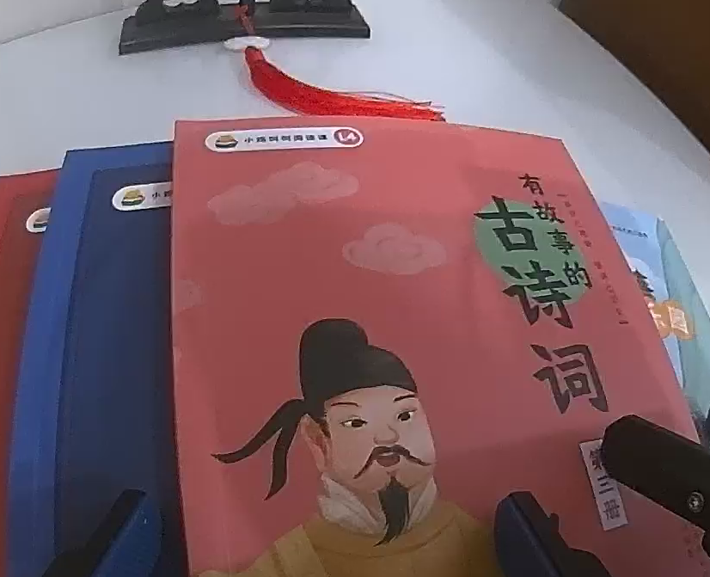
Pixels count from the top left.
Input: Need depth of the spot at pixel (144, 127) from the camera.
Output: around 24.1 centimeters
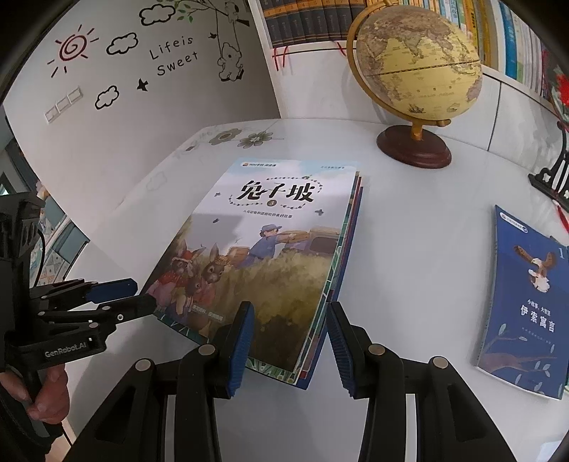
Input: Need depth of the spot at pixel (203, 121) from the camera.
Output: around 142.9 centimeters
